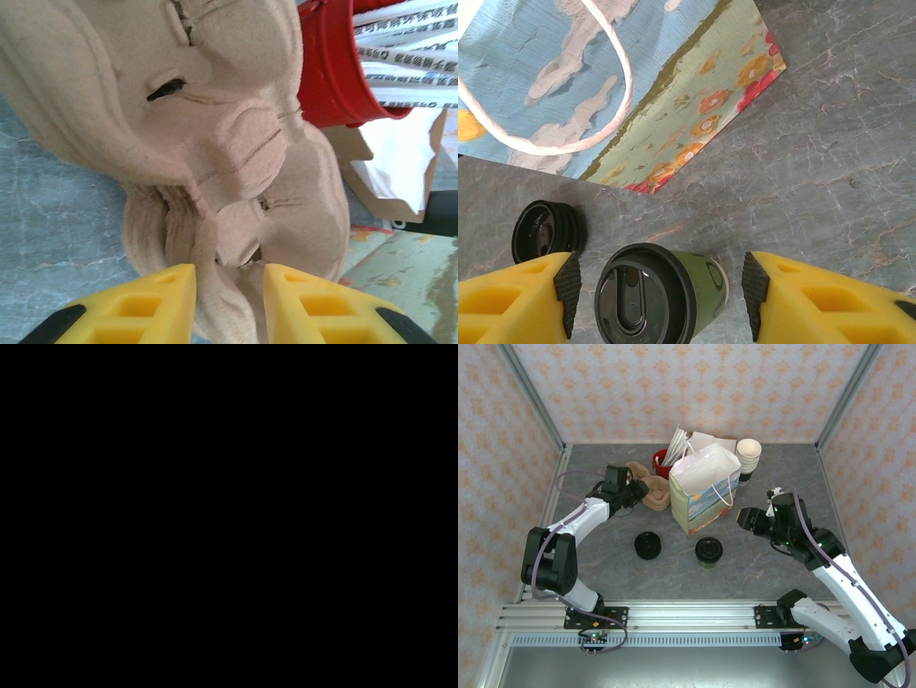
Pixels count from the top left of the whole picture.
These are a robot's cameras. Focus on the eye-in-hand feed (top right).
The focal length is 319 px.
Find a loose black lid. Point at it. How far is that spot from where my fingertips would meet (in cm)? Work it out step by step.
Where the fingertips would meet: at (661, 266), depth ≈ 9.3 cm
Loose black lid: at (546, 233), depth ≈ 41.5 cm
Forward = object depth − fingertip depth = 41.5 − 9.3 = 32.2 cm
Right of the fingertips ≈ -14.8 cm
Down from the fingertips ≈ 7.9 cm
Straight-line distance = √(forward² + right² + down²) = √(32.2² + (-14.8)² + 7.9²) = 36.3 cm
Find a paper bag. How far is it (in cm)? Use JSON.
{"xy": [600, 59], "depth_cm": 20.0}
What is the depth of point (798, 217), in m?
0.294
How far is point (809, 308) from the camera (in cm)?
6.0
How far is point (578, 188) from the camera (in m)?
0.461
